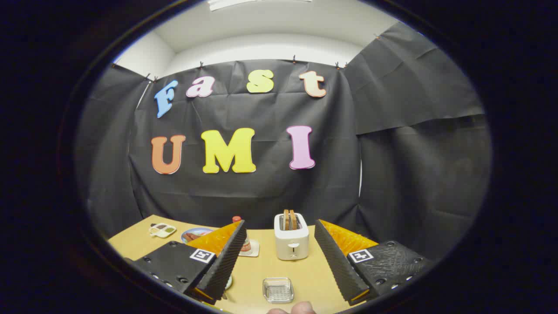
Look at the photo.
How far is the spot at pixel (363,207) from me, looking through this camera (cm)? roughly 73 cm
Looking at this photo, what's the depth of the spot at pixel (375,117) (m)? roughly 0.63 m
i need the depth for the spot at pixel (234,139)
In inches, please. roughly 30 in
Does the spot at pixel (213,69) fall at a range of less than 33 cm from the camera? no
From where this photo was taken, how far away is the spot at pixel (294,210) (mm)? roughly 810 mm
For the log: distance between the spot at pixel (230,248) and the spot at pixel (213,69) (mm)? roughly 1148 mm
